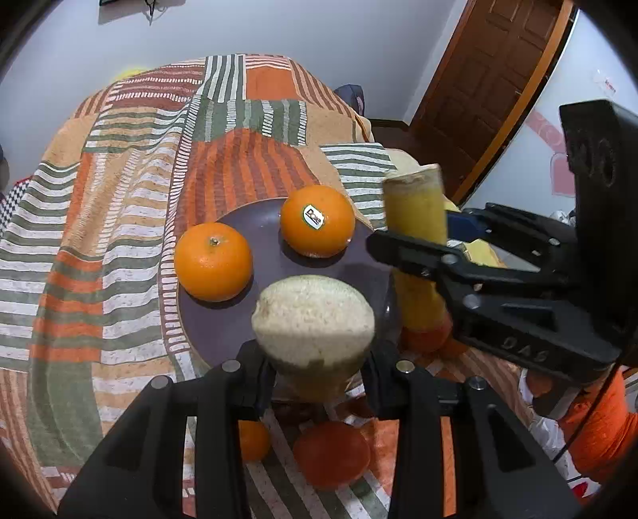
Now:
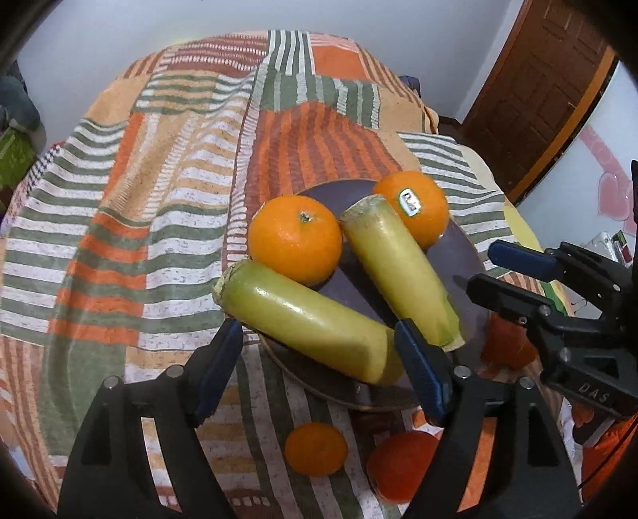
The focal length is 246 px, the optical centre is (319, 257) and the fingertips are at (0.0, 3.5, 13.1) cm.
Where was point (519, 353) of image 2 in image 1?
[447, 337]
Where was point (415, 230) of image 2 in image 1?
[323, 240]
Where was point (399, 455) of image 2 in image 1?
[318, 443]
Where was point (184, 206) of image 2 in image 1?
[128, 240]
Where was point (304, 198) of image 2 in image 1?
[214, 224]
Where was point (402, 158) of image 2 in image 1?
[321, 172]
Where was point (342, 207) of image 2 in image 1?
[256, 226]
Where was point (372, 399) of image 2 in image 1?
[289, 392]
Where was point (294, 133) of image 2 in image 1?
[220, 161]
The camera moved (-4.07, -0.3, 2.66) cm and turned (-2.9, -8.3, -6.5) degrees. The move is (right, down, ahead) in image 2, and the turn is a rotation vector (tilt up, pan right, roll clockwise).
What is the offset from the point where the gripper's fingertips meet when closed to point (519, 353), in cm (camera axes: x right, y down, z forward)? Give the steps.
Same point in image 1: (447, 337)
Lens distortion: too large to triangulate
Estimated depth ≈ 13.3 cm
Right of the camera ≈ 15.7 cm
Down from the camera ≈ 7.5 cm
From the fingertips = (right, down, depth) - fingertips = (15.7, 7.5, 13.3) - (0.0, 3.5, 13.1) = (15.7, 4.0, 0.2) cm
Between the fingers? no
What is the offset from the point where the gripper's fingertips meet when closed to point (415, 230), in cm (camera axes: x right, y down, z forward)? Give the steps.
Same point in image 1: (323, 240)
Lens distortion: too large to triangulate
Estimated depth ≈ 16.3 cm
Right of the camera ≈ 6.7 cm
Down from the camera ≈ -1.8 cm
From the fingertips = (right, down, depth) - fingertips = (6.7, -1.8, 16.3) - (0.0, 3.5, 13.1) = (6.7, -5.3, 3.2) cm
Between the fingers? no
